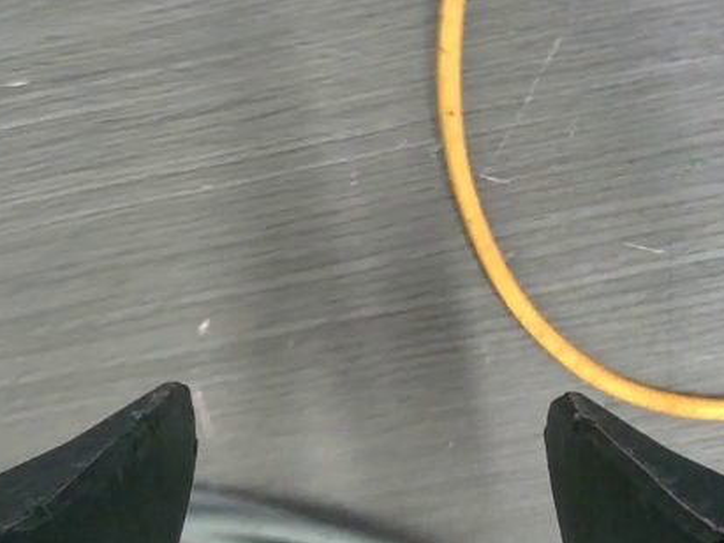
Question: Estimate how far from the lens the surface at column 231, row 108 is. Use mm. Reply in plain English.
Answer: I'd estimate 224 mm.

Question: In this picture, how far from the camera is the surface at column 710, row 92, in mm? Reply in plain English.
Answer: 214 mm.

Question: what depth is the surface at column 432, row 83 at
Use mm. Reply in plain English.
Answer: Roughly 220 mm.

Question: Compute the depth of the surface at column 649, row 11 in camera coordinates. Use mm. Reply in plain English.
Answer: It's roughly 215 mm from the lens.

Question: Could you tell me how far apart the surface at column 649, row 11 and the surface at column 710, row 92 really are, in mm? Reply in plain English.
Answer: Roughly 29 mm in a straight line.

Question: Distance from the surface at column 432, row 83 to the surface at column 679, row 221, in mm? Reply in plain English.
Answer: ~80 mm

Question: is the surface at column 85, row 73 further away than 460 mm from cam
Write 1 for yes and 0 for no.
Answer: 0

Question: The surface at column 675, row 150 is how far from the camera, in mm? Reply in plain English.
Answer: Around 215 mm.

